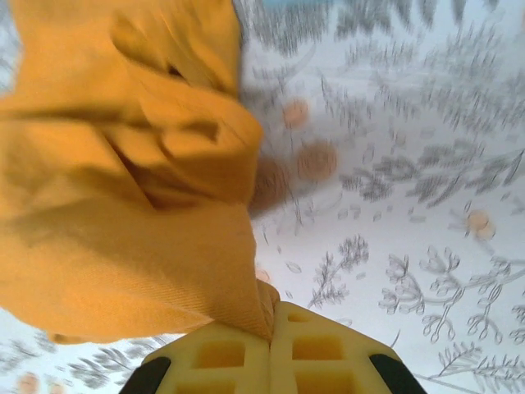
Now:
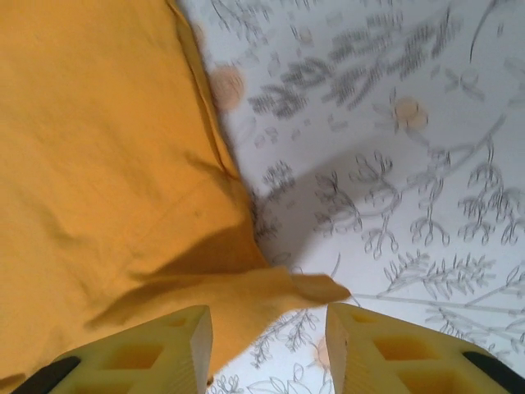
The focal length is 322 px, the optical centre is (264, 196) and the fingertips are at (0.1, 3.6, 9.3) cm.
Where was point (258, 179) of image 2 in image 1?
[335, 246]
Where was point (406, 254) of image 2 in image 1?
[461, 343]
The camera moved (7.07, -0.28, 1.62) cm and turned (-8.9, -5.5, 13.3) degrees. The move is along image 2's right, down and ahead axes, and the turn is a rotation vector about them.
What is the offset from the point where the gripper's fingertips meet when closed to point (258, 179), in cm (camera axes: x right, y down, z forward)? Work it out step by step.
Same point in image 1: (335, 246)
Lens distortion: small
Corrected for the turn = (335, 246) rotated by (8.9, 5.5, -13.3) degrees = (371, 175)
Parallax in x = 371 − 258 = 113 px
Pixels from centre = 371 − 264 = 107 px
Depth = (focal length × move right − pixels from centre × move ahead) ÷ parallax = (322 × 7.07 − 107 × 1.62) ÷ 113 = (2276.54 − 173.34) ÷ 113 = 2103.2 ÷ 113 = 18.6 cm
Right of the camera = (x − centre x) × depth ÷ focal length = (258 − 264) × 18.6 ÷ 322 = -0.3 cm
Down from the camera = (y − centre y) × depth ÷ focal length = (179 − 196) × 18.6 ÷ 322 = -1.0 cm
Offset = (right, down, depth) − fingertips = (-0.3, -1.0, 18.6) − (0.1, 3.6, 9.3) = (-0.4, -4.6, 9.3) cm
Would closing now pinch that exact spot? no
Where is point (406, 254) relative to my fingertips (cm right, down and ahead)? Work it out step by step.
Same point in image 1: (461, 343)
Lens distortion: small
Corrected for the turn = (461, 343) rotated by (8.9, 5.5, -13.3) degrees = (519, 242)
Parallax in x = 519 − 406 = 113 px
Pixels from centre = 519 − 264 = 255 px
Depth = (focal length × move right − pixels from centre × move ahead) ÷ parallax = (322 × 7.07 − 255 × 1.62) ÷ 113 = (2276.54 − 413.1) ÷ 113 = 1863.44 ÷ 113 = 16.5 cm
Right of the camera = (x − centre x) × depth ÷ focal length = (406 − 264) × 16.5 ÷ 322 = 7.3 cm
Down from the camera = (y − centre y) × depth ÷ focal length = (254 − 196) × 16.5 ÷ 322 = 3.0 cm
Offset = (right, down, depth) − fingertips = (7.3, 3.0, 16.5) − (0.1, 3.6, 9.3) = (7.2, -0.6, 7.2) cm
Would closing now pinch that exact spot? no
